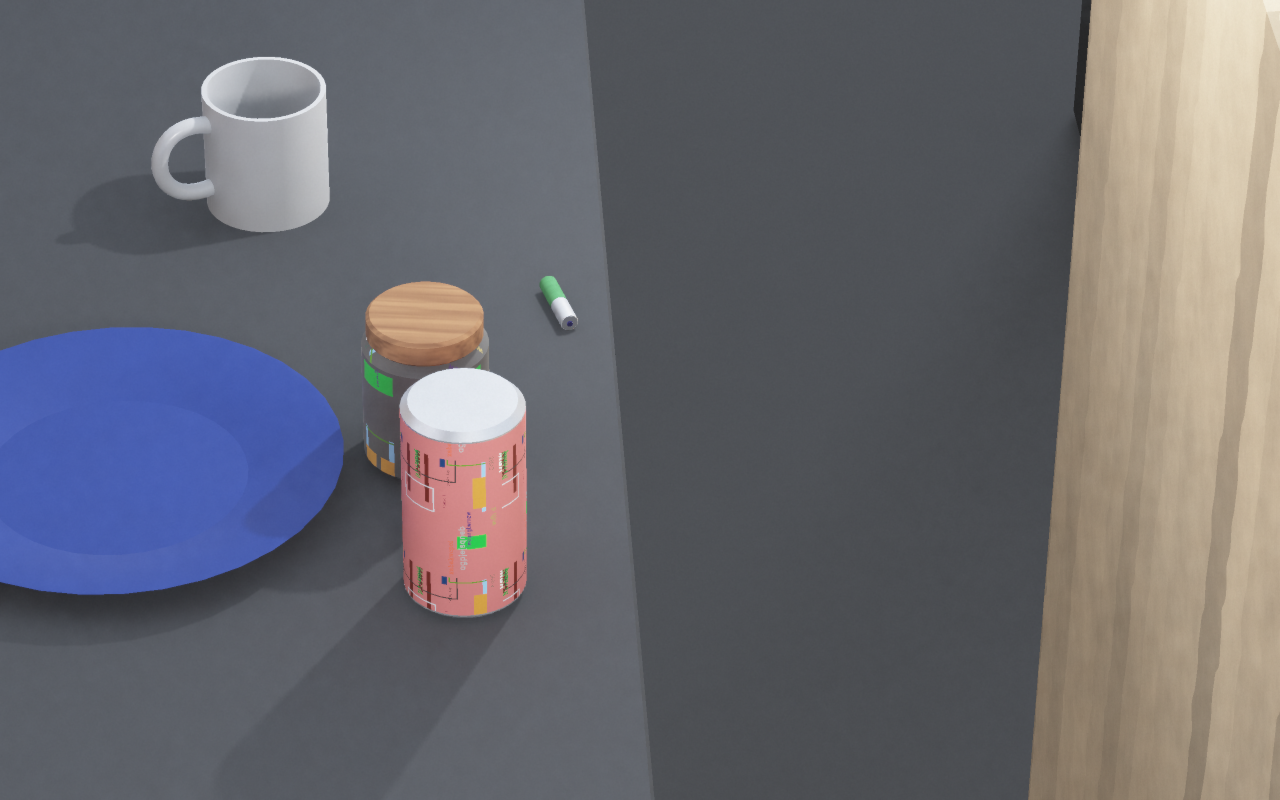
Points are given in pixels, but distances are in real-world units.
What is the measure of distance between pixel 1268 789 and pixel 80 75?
0.887 meters

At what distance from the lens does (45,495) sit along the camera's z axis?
2.469 m

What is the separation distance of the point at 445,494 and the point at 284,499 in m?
0.148

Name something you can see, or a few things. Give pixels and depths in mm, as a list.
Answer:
- can (463,492): 2337 mm
- battery (558,303): 2619 mm

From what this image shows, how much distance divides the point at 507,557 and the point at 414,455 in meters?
0.081

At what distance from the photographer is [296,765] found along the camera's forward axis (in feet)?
7.510

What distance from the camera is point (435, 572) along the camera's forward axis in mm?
2372

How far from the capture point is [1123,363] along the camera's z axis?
2.992 metres

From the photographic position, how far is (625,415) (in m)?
4.069

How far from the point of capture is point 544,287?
8.647 ft

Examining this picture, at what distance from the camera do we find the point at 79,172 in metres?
2.748

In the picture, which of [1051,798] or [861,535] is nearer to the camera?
[1051,798]

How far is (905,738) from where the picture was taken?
3698 millimetres

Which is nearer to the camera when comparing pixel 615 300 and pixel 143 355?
pixel 143 355

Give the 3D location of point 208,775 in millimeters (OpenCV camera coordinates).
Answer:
(-219, 191, 2282)

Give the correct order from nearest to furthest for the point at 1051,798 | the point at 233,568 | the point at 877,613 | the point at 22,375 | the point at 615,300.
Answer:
1. the point at 233,568
2. the point at 22,375
3. the point at 1051,798
4. the point at 877,613
5. the point at 615,300

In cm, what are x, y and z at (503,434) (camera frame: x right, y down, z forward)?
(-7.1, 1.8, 232.6)

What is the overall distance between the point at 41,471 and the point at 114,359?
0.103 meters
